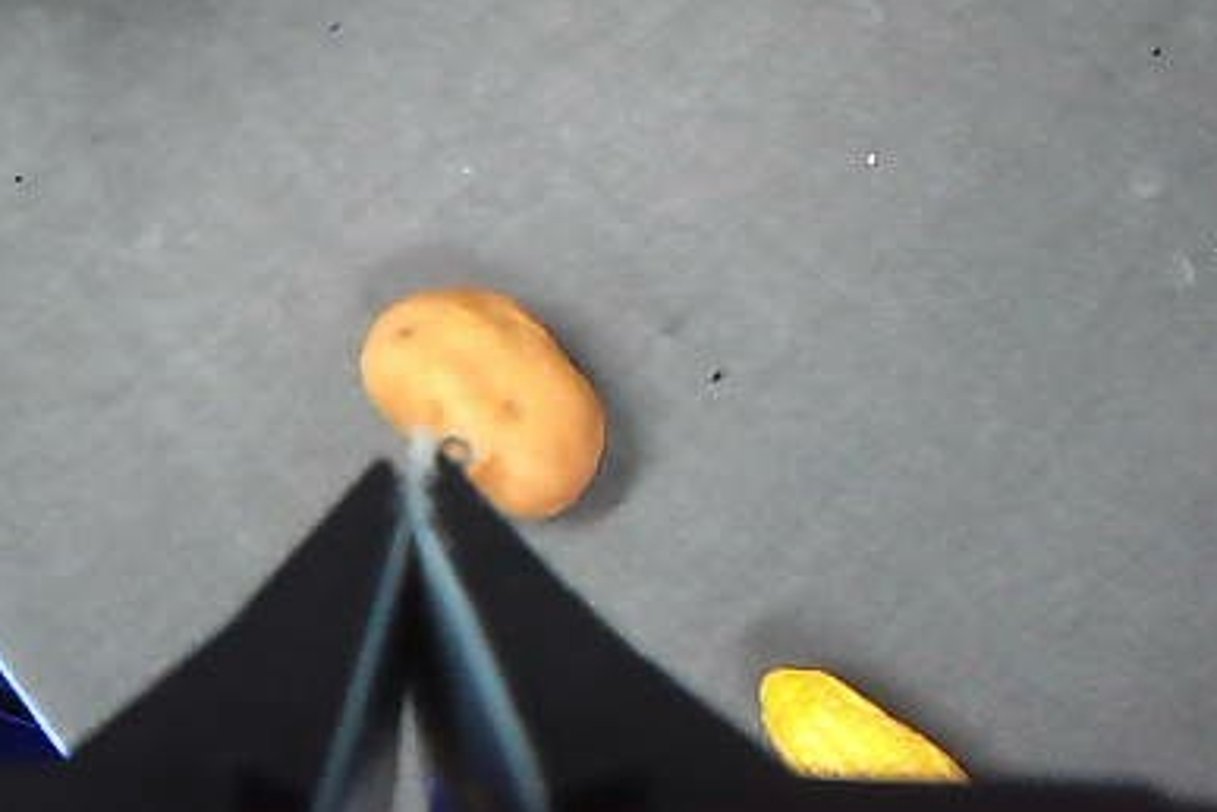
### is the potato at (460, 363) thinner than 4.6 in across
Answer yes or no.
Yes.

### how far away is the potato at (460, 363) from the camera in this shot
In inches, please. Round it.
Depth: 19 in.

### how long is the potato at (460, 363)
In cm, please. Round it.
I'd guess 9 cm.

